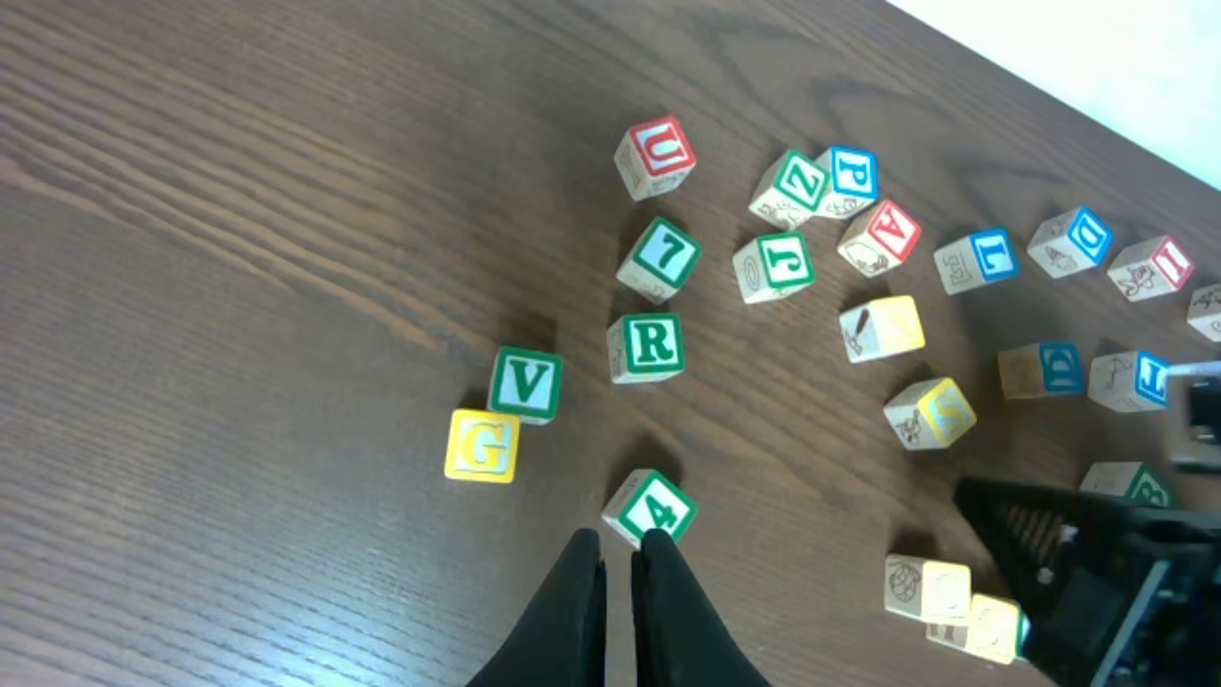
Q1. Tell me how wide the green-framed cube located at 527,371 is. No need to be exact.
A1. about 0.03 meters

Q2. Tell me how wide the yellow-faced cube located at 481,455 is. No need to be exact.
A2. about 0.03 meters

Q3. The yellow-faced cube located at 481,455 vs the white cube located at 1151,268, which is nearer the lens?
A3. the yellow-faced cube

